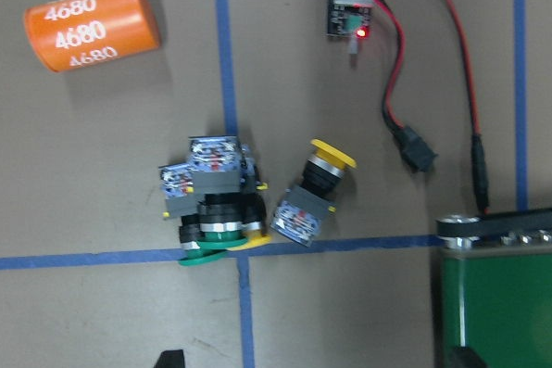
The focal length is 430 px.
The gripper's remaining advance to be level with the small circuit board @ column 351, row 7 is 20.1 cm.
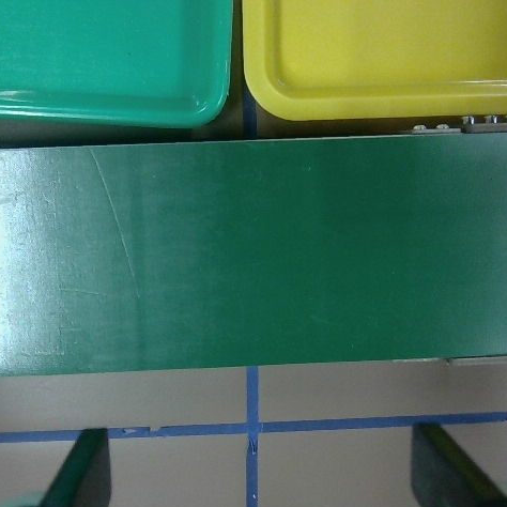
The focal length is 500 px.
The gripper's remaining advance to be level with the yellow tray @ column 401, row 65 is 22.1 cm.
